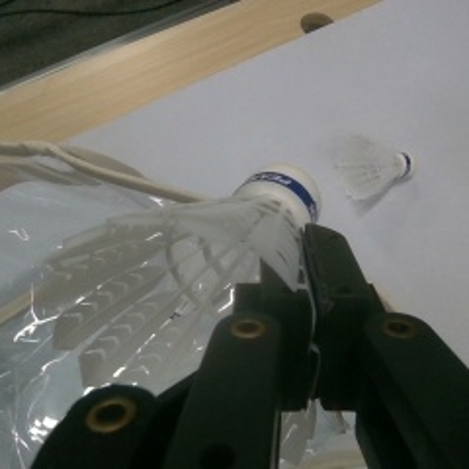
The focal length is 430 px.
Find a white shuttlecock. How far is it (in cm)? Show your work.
Pixel: (372, 165)
Opposite edges: (356, 137), (385, 188)
Span in pixels = sqrt((385 - 356)**2 + (188 - 137)**2) = 59 px
Physical span ~ 6.5 cm
Distance = focal length * physical span / span in pixels = 430 * 6.5 / 59 = 47.4 cm
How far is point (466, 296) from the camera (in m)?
0.411
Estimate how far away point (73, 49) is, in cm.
124.9
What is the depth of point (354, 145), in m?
0.460
